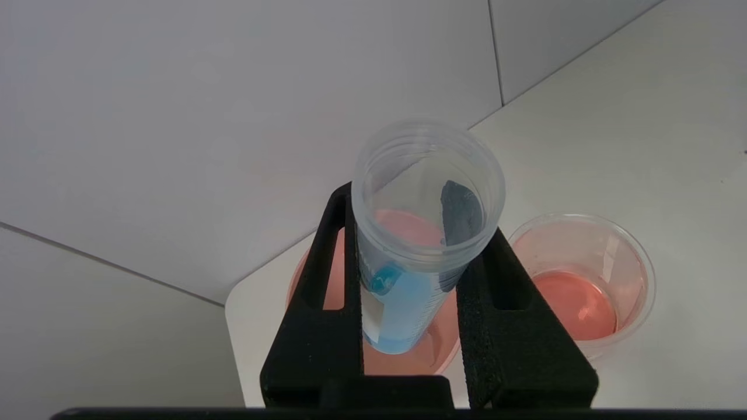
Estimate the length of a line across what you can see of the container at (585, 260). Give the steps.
Actual span: about 7.9 cm
Edge pixels: (552, 213), (634, 331)
Span in the image = sqrt((634 - 552)^2 + (331 - 213)^2) = 144 px
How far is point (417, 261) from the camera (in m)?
0.09
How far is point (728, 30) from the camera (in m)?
0.36
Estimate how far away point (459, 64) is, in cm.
35.0
